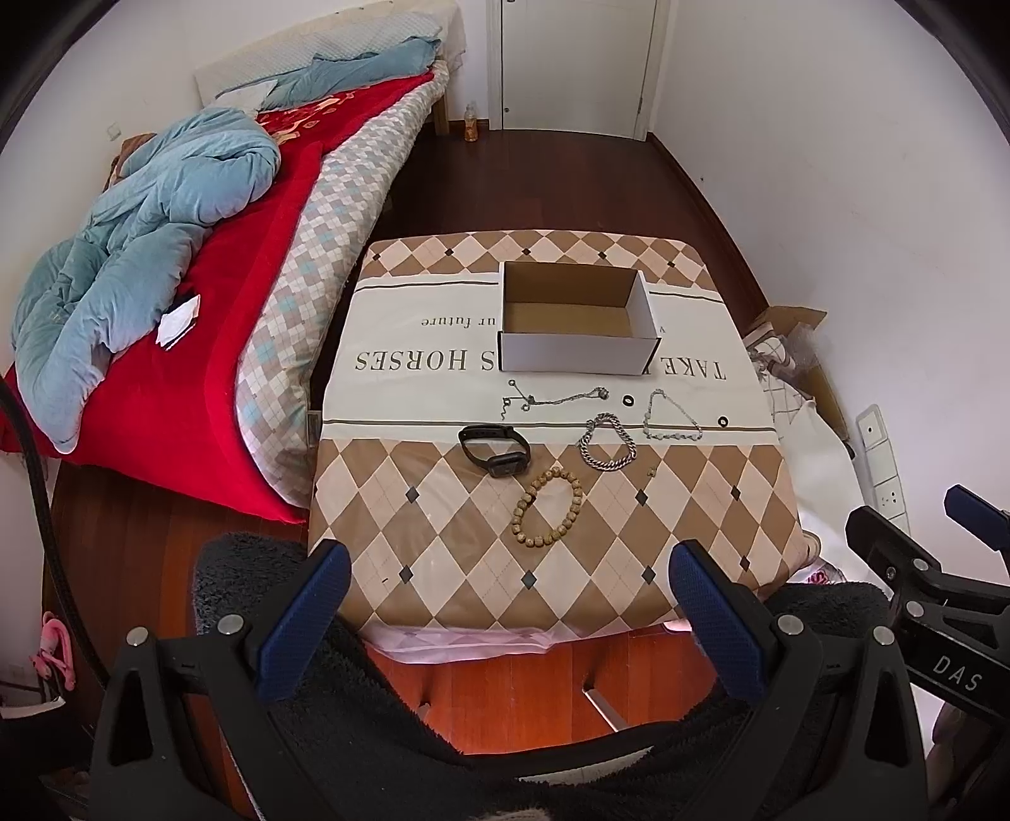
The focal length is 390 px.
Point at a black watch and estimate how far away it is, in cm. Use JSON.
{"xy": [510, 463], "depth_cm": 37.6}
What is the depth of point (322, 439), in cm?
41.9
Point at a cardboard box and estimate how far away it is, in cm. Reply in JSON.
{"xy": [569, 317], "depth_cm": 49.7}
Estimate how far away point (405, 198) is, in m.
1.391
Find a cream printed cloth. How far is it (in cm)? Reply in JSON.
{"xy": [443, 585], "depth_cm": 35.1}
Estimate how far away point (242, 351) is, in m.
0.435
